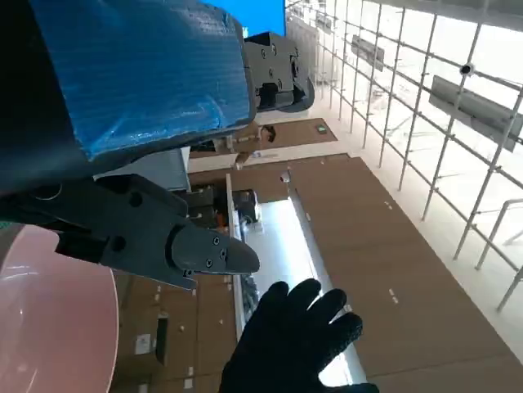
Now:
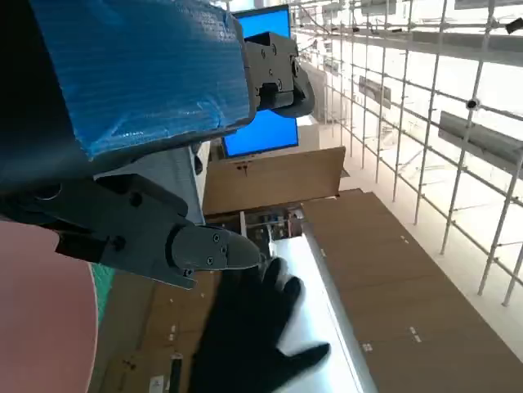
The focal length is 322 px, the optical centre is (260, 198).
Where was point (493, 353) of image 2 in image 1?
[463, 313]
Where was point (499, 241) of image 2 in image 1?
[479, 209]
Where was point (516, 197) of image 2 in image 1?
[500, 166]
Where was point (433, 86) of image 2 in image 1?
[428, 48]
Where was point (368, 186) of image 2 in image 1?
[355, 151]
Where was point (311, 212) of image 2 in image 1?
[298, 177]
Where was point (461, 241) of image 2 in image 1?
[442, 207]
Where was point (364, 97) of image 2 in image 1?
[357, 58]
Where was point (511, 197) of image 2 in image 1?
[494, 166]
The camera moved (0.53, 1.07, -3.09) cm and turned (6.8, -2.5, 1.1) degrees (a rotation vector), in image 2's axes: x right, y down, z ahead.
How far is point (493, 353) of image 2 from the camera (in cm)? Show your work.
Match in image 1: (463, 313)
Lens distortion: small
Without the rotation = (463, 313) rotated by (-6.8, 2.5, -1.1) degrees = (497, 358)
Shift in y = 358 - 353 = 5 px, too small to triangulate
Depth ≈ 190.3 cm
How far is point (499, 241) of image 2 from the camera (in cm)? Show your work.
Match in image 1: (479, 209)
Lens distortion: small
Without the rotation = (479, 209) rotated by (-6.8, 2.5, -1.1) degrees = (503, 244)
Shift in x = 503 - 499 = 4 px, too small to triangulate
Depth ≈ 264.6 cm
